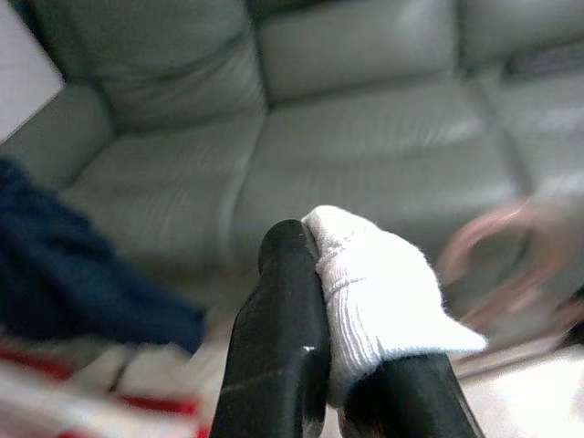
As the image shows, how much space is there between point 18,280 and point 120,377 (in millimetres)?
724

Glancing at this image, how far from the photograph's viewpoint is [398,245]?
7.2cm

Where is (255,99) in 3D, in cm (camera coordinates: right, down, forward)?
(-10.9, -32.8, 101.0)

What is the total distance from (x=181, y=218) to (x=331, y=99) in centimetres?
47.9

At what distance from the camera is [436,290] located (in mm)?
67

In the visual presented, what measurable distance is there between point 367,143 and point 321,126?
130mm

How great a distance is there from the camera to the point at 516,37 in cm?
85.1

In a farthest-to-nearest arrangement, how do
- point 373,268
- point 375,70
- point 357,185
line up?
1. point 375,70
2. point 357,185
3. point 373,268

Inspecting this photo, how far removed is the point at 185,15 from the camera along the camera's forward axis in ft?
2.937

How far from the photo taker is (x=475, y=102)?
801 mm

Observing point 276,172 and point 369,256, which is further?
point 276,172

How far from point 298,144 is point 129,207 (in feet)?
1.356

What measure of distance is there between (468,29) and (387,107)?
27.6 centimetres

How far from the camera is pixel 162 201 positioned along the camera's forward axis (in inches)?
32.51

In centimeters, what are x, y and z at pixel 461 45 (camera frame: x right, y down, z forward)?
(40.3, -42.1, 88.8)

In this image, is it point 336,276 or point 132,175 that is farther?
point 132,175

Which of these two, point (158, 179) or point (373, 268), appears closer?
point (373, 268)

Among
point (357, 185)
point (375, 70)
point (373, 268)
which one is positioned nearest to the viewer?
point (373, 268)

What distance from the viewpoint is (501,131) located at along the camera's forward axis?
2.369 ft

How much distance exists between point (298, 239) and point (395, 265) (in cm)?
2.5

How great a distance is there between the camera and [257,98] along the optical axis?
1.011 m

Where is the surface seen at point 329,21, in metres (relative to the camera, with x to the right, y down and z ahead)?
(0.086, -0.486, 0.906)

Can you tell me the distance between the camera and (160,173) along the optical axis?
89.4 cm
